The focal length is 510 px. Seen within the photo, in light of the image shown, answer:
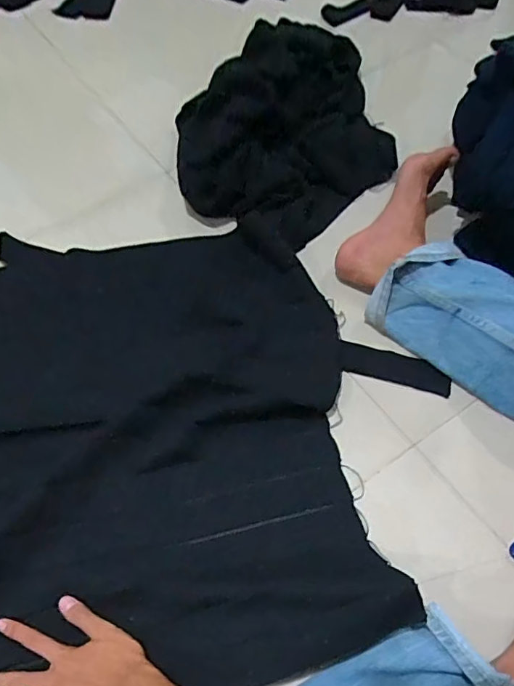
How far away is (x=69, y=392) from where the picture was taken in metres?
0.673

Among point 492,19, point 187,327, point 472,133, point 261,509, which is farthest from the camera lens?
point 492,19

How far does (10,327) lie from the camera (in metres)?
0.745

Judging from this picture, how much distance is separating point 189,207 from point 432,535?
1.973ft

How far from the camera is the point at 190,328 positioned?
71.9 centimetres

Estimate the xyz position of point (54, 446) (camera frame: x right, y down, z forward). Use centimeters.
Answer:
(-24.4, 12.9, 63.0)

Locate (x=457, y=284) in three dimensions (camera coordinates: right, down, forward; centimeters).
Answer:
(25.5, -7.0, 66.1)

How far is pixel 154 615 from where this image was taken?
502 mm

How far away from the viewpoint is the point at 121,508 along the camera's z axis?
1.918 ft

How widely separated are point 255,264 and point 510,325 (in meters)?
0.353

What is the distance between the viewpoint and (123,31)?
4.022ft

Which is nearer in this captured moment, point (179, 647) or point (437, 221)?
point (179, 647)

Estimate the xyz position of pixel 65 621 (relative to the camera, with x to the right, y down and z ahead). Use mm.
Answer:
(-204, 294, 510)

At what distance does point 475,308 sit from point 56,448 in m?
0.541

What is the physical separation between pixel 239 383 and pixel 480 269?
1.125 ft

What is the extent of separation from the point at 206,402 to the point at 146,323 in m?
0.154

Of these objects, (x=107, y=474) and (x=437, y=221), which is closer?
(x=107, y=474)

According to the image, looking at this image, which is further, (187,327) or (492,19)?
(492,19)

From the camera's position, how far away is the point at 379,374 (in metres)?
0.672

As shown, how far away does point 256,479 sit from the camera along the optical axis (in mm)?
602

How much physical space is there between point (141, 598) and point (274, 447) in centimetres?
23.0

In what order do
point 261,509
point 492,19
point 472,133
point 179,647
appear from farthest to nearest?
point 492,19 > point 472,133 > point 261,509 > point 179,647

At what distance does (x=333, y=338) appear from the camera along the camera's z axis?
0.710m
